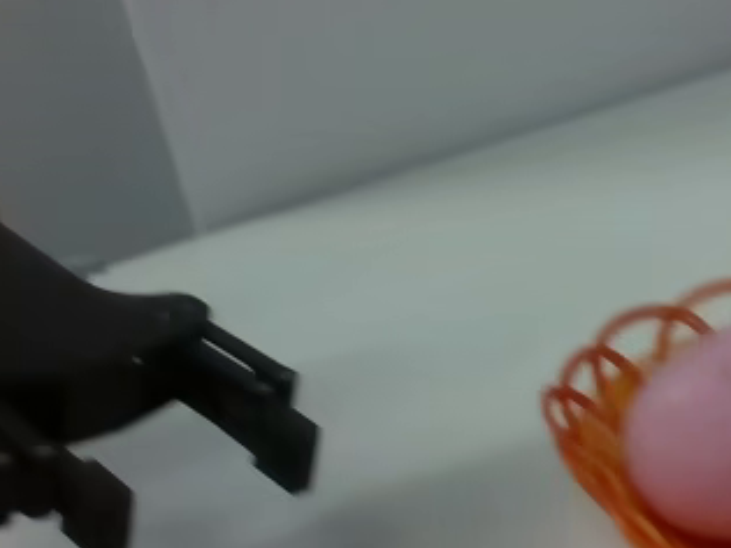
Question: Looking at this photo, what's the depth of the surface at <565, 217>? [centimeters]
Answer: 69.9 centimeters

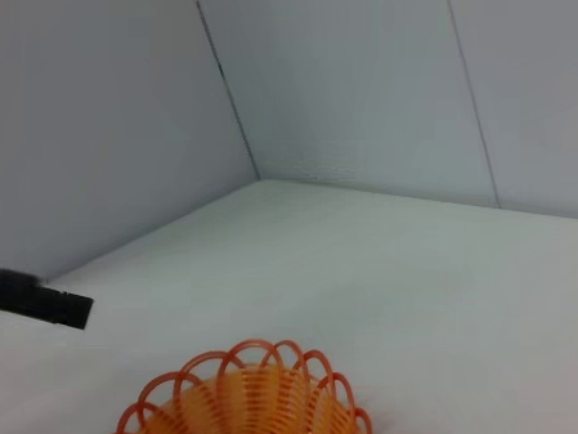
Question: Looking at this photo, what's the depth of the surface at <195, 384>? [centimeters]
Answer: 46.1 centimeters

